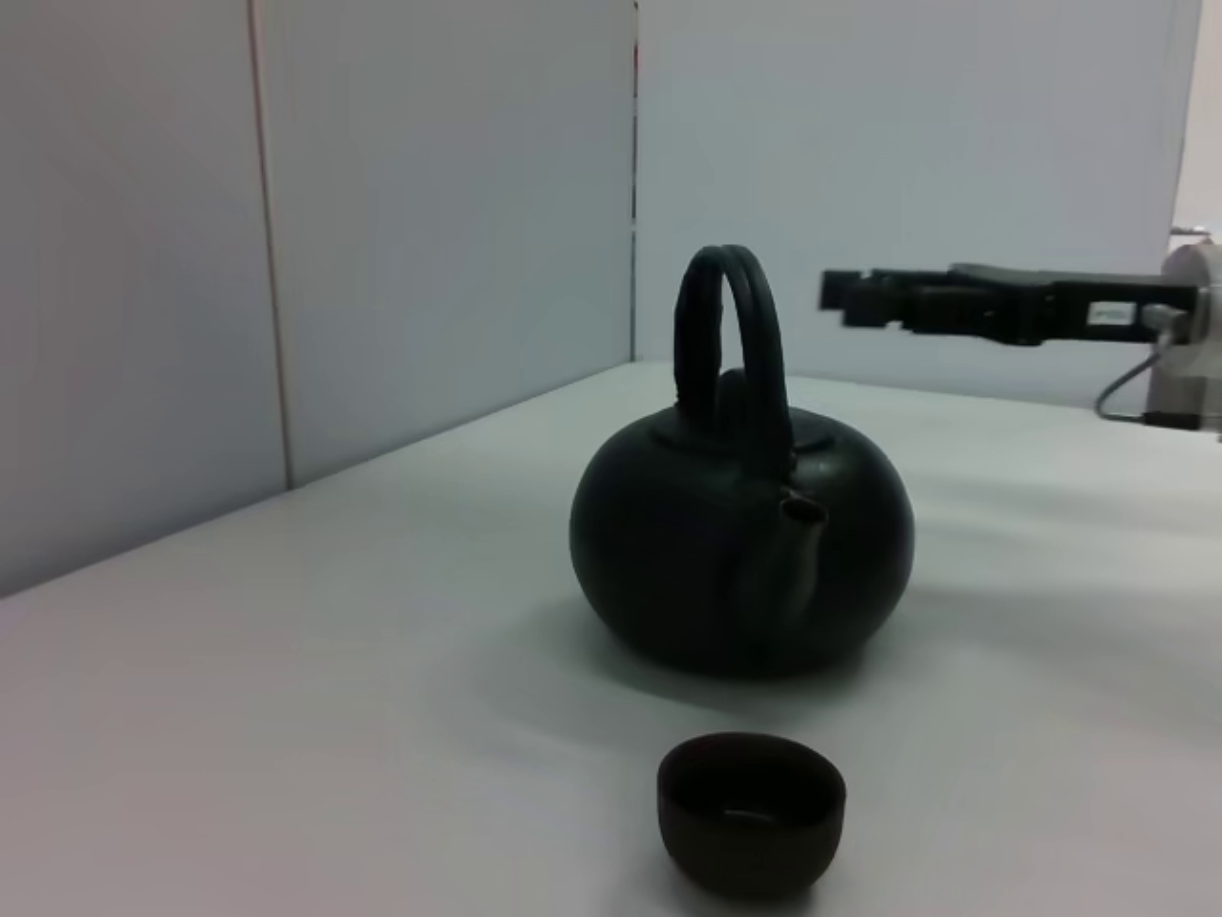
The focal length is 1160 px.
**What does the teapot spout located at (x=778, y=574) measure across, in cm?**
Around 2.5cm, I'd say.

